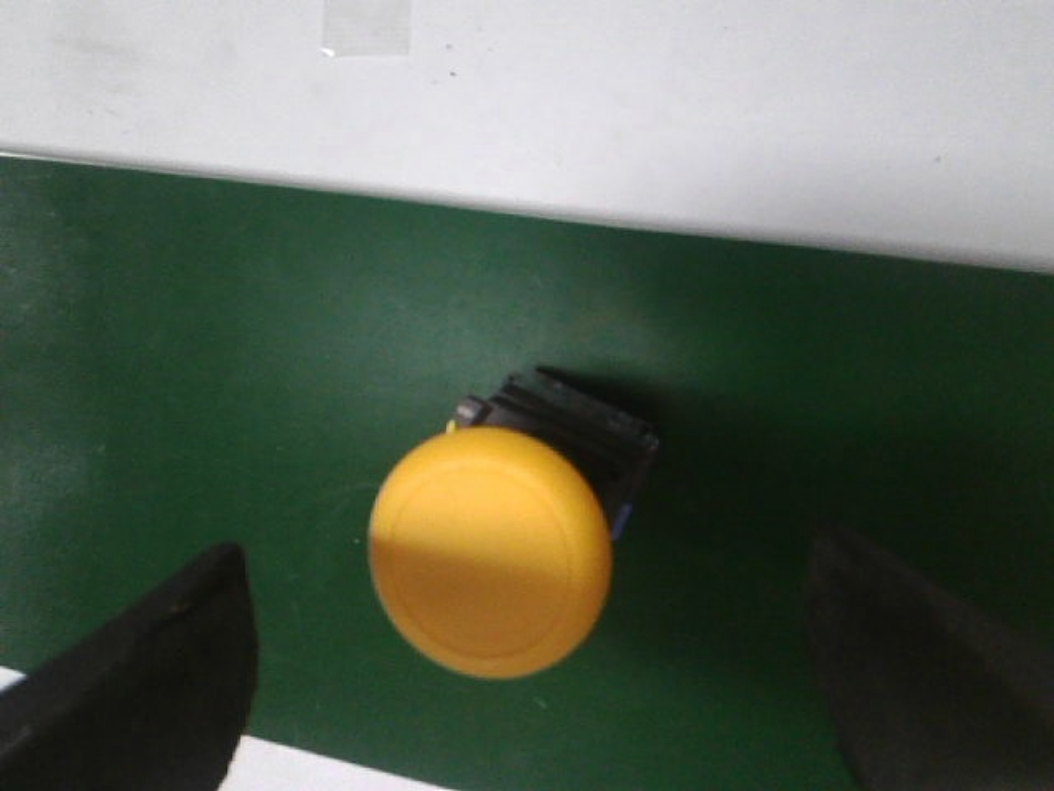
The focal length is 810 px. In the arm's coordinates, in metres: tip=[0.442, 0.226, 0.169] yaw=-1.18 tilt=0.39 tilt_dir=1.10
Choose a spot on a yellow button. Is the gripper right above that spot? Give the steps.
Yellow button: at (488, 531)
Spot straight below the gripper: (553, 584)
Error right in the picture ≈ -0.010 m
Error up in the picture ≈ 0.007 m
Picture right, in the arm's axes = (cos(yaw), sin(yaw)) = (cos(-1.18), sin(-1.18)) = (0.381, -0.925)
Picture up, in the arm's axes = (-sin(yaw), cos(yaw)) = (0.925, 0.381)
Move = error right × picture right + error up × picture up = -0.010 × (0.381, -0.925) + 0.007 × (0.925, 0.381) = (0.003, 0.012) m
Target = tip + move = (0.442, 0.226) + (0.003, 0.012) = (0.445, 0.238) m
Length of the move = √(0.003² + 0.012²) = 0.012 m
Lined up (within 0.02 m)? 0.012 < 0.02, so yes
